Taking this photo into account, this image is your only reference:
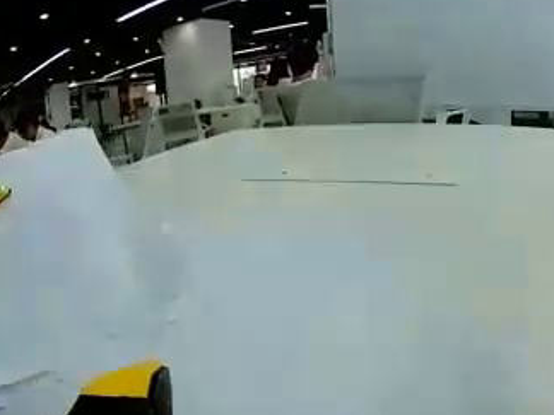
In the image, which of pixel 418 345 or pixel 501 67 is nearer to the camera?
pixel 418 345

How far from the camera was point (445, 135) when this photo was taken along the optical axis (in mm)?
698

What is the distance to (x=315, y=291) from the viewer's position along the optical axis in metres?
0.220

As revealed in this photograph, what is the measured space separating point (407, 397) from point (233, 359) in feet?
0.284

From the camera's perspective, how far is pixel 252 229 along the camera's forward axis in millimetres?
336

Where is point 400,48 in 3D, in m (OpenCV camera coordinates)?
(0.412, -0.569, 1.130)

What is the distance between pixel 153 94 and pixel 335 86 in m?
5.101

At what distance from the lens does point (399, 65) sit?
1152 mm

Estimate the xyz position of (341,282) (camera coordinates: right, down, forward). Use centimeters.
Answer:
(4.0, 4.8, 22.4)

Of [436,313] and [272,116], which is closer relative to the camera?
[436,313]

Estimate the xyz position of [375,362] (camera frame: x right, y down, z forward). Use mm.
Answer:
(43, 72, 151)

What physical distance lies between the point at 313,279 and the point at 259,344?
0.069 meters

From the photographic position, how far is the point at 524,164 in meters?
0.427

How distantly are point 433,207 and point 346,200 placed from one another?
0.095m

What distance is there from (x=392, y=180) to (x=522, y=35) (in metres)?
1.043

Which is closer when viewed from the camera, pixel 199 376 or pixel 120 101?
pixel 199 376

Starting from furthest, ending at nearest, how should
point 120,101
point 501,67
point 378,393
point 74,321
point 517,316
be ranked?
point 120,101
point 501,67
point 74,321
point 517,316
point 378,393

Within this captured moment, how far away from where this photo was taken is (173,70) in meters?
5.468

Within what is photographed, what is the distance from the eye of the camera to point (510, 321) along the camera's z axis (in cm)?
15.2

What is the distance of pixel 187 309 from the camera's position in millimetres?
220

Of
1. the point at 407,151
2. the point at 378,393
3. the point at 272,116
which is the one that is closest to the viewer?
the point at 378,393

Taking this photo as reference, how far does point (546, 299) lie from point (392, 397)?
0.374ft

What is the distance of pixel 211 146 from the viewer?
3.091 ft
